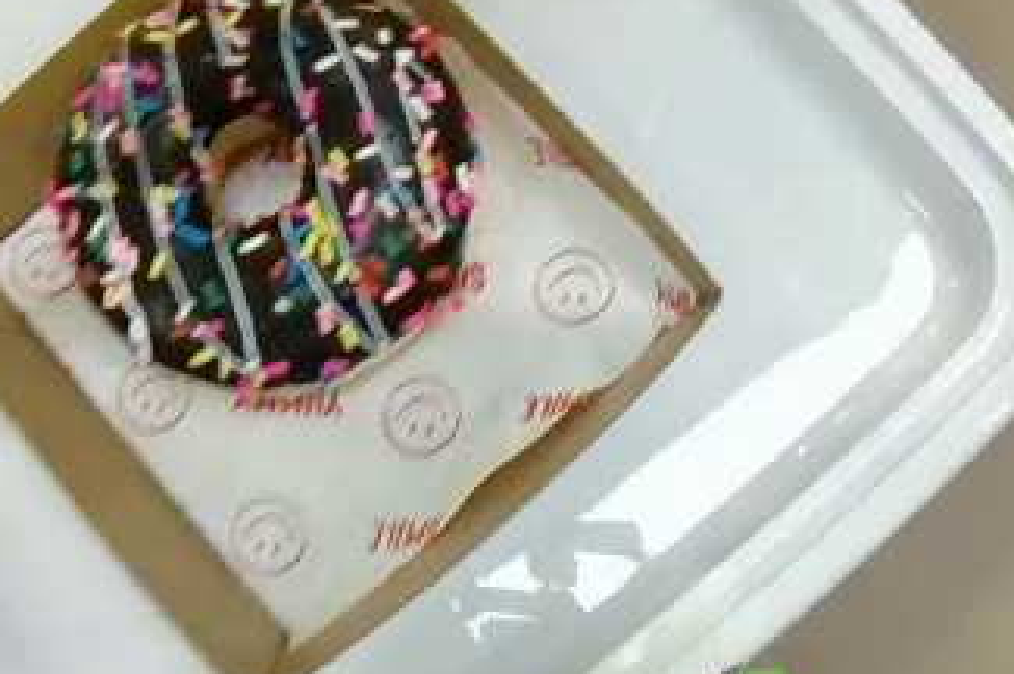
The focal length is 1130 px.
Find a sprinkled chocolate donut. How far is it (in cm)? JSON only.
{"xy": [301, 291], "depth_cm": 22.5}
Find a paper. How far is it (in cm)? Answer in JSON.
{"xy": [316, 488], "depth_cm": 25.8}
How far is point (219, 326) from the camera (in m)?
0.228
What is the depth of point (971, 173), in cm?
22.5
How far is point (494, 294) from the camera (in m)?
0.254
